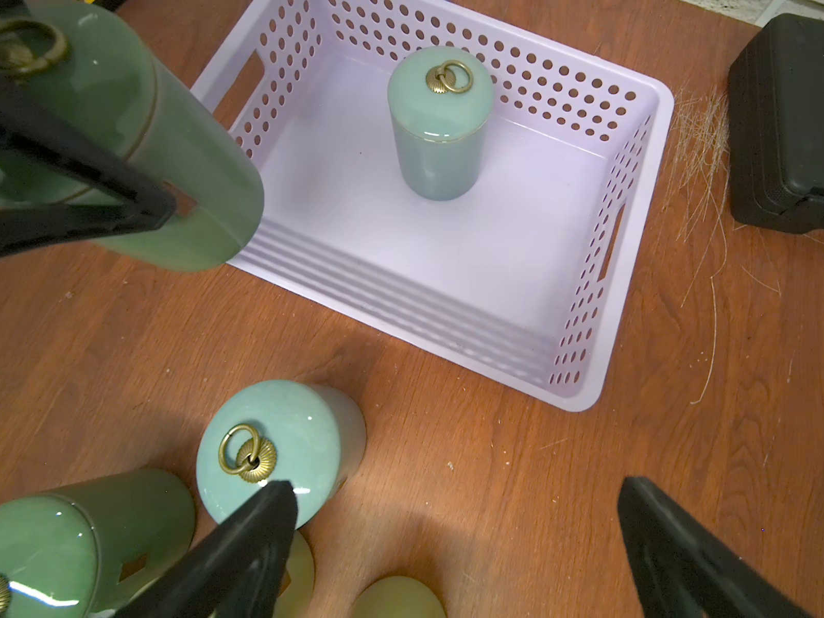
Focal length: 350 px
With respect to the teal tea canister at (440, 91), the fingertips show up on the right side of the frame.
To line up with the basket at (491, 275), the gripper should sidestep right.
